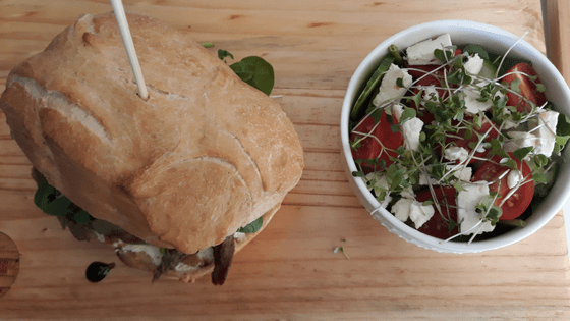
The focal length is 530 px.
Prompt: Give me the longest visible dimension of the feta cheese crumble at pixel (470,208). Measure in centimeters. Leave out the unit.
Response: 2.5

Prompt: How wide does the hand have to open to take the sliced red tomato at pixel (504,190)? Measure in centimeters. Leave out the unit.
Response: 3.1

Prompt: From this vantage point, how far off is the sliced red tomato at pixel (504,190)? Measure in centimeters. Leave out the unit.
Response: 26.9

